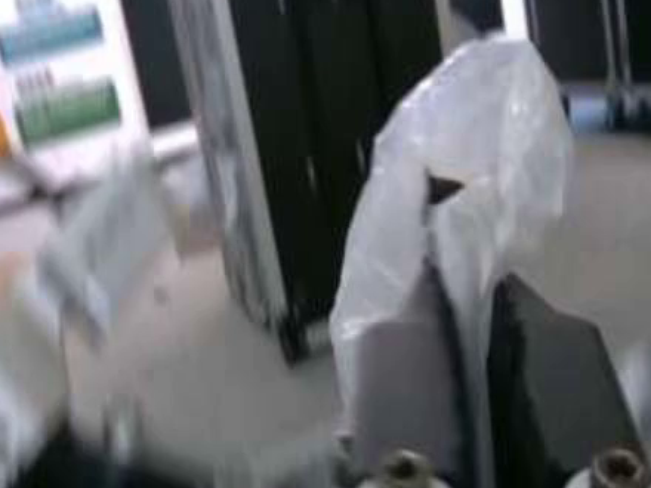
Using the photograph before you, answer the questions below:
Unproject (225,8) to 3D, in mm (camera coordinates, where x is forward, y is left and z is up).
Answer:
(1387, 181, 326)

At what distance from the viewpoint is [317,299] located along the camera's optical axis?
1.482m

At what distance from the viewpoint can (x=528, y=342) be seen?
4.30 inches

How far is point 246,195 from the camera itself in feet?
4.877

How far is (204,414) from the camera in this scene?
1.451 meters

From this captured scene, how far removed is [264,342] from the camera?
1729 millimetres

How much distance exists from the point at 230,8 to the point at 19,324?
1.232m

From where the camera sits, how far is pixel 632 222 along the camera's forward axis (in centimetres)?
179.1

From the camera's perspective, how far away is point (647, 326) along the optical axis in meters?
1.251

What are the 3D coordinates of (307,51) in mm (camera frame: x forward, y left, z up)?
(1421, 31, 277)

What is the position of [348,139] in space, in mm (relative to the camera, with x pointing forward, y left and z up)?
(1451, -49, 153)

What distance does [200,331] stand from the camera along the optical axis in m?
1.950

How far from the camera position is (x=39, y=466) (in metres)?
0.197
